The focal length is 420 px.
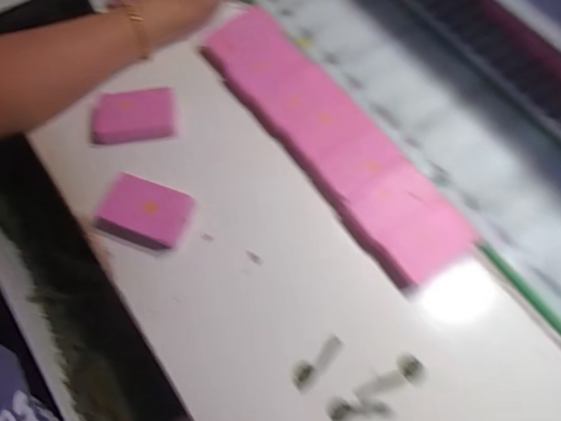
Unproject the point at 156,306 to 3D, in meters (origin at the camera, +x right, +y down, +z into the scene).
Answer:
(-0.100, 0.078, 0.342)

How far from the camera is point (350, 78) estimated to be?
1.334ft

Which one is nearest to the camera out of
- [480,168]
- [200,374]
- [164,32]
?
[200,374]

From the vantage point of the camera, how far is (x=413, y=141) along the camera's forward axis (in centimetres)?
37.7

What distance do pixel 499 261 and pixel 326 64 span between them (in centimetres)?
23.4

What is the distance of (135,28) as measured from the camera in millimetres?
394

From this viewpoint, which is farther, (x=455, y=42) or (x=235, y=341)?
(x=455, y=42)

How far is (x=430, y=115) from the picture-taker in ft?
1.267

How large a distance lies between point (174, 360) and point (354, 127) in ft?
0.809

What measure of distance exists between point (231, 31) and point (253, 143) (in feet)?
0.408

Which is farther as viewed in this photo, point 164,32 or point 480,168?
point 164,32

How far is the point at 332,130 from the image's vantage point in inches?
14.76

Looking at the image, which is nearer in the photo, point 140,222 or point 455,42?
point 140,222

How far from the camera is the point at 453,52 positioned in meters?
0.420

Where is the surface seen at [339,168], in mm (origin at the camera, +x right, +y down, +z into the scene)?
(50, -35, 359)

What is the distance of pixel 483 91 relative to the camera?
39.9cm

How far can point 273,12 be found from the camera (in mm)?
436

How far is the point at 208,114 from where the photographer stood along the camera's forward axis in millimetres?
408

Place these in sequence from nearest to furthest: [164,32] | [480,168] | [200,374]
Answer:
[200,374] < [480,168] < [164,32]

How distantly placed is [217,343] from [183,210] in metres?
0.112

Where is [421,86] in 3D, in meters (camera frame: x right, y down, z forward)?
(0.133, -0.118, 0.400)

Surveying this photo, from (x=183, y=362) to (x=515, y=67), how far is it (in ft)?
1.342

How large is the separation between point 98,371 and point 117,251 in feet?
0.423
